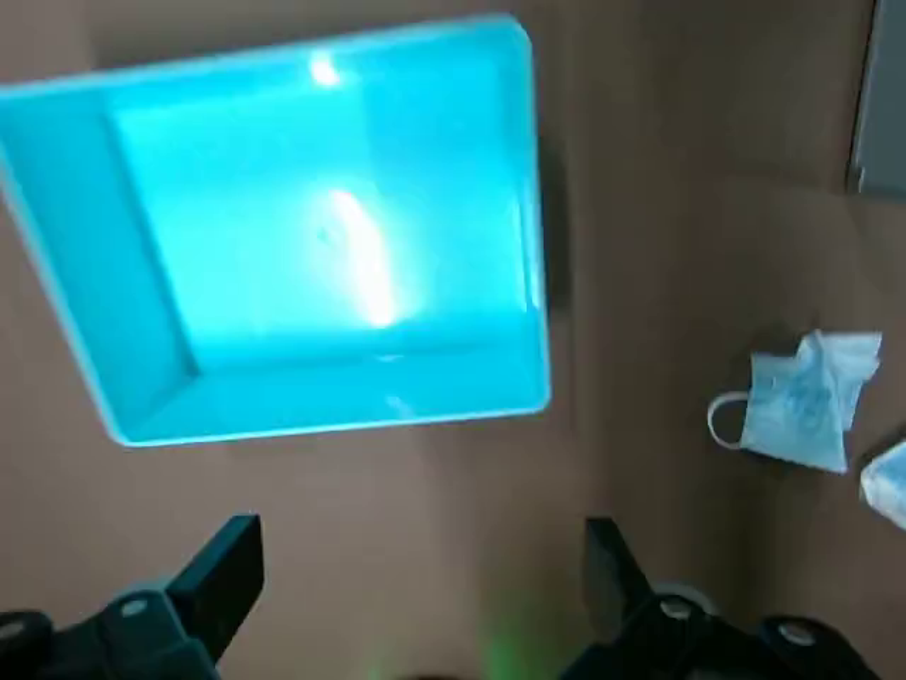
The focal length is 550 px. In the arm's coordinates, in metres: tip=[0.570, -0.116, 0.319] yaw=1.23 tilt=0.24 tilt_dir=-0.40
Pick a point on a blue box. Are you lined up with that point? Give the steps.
Blue box: at (285, 240)
Going straight down, the gripper lands at: (456, 273)
Offset right in the picture: about -0.137 m
Offset up in the picture: about 0.030 m
Picture right, in the arm's axes = (cos(yaw), sin(yaw)) = (cos(1.23), sin(1.23)) = (0.334, 0.942)
Picture up, in the arm's axes = (-sin(yaw), cos(yaw)) = (-0.942, 0.334)
Move = offset right * picture right + offset up * picture up = -0.137 * (0.334, 0.942) + 0.030 * (-0.942, 0.334) = (-0.074, -0.119) m
Goal = tip + move = (0.570, -0.116) + (-0.074, -0.119) = (0.496, -0.235) m
Length of the move = sqrt((-0.074)^2 + (-0.119)^2) = 0.140 m
Lined up (within 0.02 m)? 0.140 >= 0.02, so no
